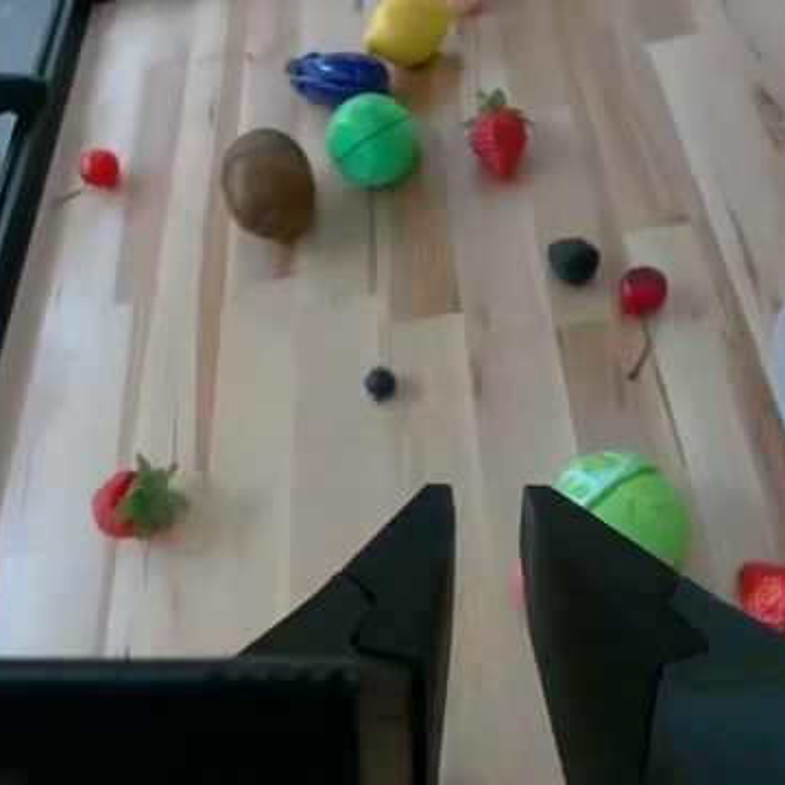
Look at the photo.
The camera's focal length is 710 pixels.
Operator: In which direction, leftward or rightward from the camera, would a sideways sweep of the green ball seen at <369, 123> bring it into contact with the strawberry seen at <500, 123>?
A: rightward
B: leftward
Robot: A
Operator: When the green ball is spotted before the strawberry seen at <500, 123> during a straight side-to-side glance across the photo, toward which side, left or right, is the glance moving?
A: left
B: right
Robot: B
